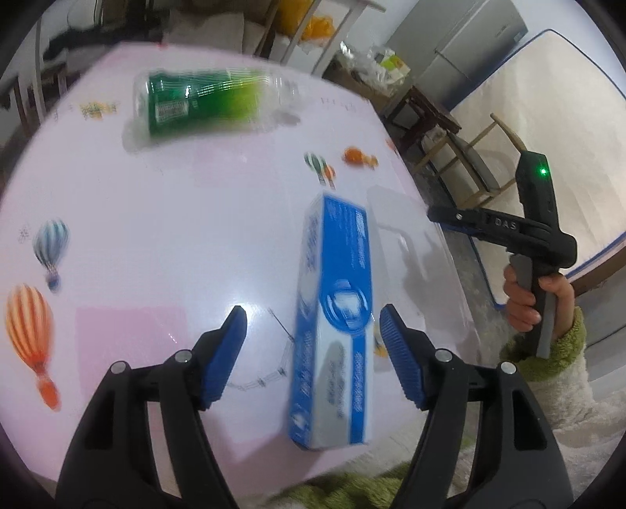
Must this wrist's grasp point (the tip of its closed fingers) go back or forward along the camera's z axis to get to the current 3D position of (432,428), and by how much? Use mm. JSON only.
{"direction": "back", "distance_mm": 88}

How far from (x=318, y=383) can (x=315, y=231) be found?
0.367 feet

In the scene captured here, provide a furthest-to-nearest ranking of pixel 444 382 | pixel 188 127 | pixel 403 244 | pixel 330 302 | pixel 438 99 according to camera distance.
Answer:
pixel 438 99 > pixel 403 244 > pixel 188 127 > pixel 330 302 > pixel 444 382

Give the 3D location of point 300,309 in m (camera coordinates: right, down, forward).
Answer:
(-0.009, 0.043, 0.166)

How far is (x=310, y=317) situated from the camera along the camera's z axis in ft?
0.490

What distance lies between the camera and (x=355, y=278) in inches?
6.56

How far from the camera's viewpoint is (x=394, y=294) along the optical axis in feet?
0.719

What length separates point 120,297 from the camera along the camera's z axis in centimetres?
11.8

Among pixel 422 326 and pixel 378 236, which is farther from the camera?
pixel 378 236

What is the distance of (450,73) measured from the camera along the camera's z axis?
117.9 cm

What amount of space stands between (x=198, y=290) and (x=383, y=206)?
0.221 metres

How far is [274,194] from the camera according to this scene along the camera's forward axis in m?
0.213

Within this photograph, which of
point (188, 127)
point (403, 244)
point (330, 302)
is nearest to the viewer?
point (330, 302)

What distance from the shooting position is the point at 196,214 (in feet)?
0.561

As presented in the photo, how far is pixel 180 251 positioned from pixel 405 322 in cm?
20.1

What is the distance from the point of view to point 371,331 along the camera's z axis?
0.152 meters

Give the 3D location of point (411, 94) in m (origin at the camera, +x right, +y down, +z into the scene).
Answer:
(0.605, -0.959, 1.171)

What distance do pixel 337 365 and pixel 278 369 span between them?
41 mm

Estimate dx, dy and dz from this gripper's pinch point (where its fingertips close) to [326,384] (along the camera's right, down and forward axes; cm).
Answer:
(0.8, 4.3, -0.8)

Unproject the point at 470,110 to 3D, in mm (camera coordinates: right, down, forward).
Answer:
(1162, -1024, 1264)

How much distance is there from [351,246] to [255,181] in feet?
0.350

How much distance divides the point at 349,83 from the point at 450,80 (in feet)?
2.843

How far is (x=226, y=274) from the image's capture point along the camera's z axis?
0.527 ft

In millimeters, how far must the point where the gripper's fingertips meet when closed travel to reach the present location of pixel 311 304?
24

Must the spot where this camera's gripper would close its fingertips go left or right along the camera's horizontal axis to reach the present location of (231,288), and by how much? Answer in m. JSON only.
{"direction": "left", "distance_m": 0.056}

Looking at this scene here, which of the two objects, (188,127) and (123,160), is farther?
(188,127)

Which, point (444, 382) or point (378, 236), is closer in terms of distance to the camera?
point (444, 382)
